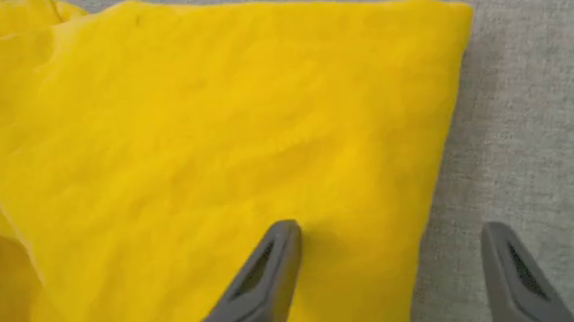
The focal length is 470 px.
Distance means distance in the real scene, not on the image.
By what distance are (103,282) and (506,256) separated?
0.105 meters

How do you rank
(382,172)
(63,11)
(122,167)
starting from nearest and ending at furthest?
(382,172), (122,167), (63,11)

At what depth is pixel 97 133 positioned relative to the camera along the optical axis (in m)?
0.155

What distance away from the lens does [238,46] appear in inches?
5.72

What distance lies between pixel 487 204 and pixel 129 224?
0.098 meters

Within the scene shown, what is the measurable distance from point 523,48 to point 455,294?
0.074 metres

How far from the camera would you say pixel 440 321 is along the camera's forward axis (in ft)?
0.383

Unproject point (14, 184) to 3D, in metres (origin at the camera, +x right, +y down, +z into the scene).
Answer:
(-0.080, 0.007, 0.160)

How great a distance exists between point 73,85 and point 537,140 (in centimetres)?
14.2

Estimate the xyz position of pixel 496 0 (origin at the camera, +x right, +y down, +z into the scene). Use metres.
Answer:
(0.064, -0.051, 0.138)

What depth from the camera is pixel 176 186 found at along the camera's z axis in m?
0.140

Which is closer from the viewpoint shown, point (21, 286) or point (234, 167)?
point (234, 167)

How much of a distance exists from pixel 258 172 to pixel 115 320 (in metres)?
0.054

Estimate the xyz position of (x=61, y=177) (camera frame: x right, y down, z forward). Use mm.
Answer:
(-65, 5, 155)

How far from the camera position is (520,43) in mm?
130

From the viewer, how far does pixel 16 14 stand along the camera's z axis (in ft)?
0.668

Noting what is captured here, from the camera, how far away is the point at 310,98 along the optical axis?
0.429ft

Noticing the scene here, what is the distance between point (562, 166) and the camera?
113 mm

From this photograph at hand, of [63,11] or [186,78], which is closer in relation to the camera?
[186,78]

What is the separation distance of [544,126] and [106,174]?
0.125m

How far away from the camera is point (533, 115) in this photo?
0.121 meters

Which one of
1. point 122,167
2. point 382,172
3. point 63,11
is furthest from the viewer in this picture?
point 63,11

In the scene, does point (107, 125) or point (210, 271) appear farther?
point (107, 125)
